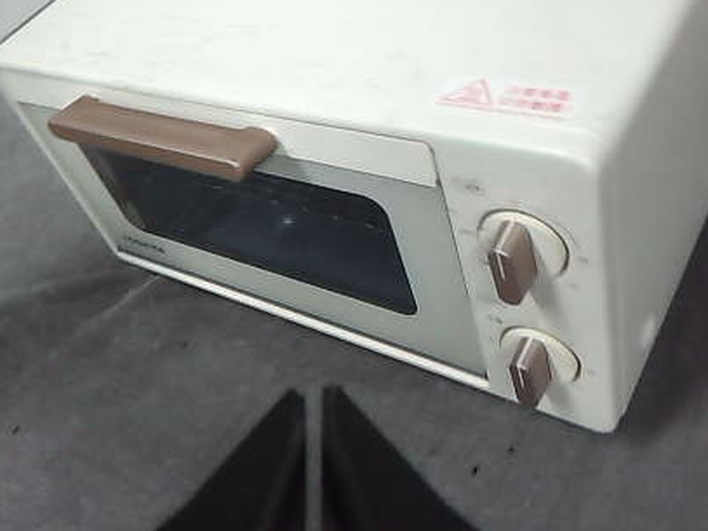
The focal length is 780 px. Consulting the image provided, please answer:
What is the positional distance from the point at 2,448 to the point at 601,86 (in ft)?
1.410

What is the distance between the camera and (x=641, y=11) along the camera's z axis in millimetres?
308

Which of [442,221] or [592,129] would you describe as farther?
[442,221]

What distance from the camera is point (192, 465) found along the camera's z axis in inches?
18.34

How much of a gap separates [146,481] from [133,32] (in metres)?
0.259

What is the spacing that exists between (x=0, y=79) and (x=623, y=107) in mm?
347

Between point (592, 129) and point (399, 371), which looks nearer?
point (592, 129)

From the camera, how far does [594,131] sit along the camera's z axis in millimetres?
272

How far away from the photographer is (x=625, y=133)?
10.80 inches

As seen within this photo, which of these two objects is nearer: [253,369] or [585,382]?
[585,382]

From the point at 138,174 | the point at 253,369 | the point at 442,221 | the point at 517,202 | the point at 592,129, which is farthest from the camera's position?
the point at 253,369

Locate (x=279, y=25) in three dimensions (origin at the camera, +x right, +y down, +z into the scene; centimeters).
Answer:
(-3.6, -11.6, 37.2)

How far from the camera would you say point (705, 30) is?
0.322 metres

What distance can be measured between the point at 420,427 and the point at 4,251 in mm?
404

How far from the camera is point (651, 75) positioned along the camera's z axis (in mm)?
284

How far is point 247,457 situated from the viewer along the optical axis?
0.098 meters

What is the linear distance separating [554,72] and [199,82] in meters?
0.159

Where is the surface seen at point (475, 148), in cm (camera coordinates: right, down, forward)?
(4.4, -4.3, 28.7)

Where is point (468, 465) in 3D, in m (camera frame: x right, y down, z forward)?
(0.060, 0.106, 0.427)

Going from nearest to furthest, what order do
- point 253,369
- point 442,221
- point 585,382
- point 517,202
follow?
point 517,202 → point 442,221 → point 585,382 → point 253,369

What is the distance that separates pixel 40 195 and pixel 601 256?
549mm

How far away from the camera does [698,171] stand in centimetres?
37.4

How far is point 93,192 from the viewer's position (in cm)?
51.0
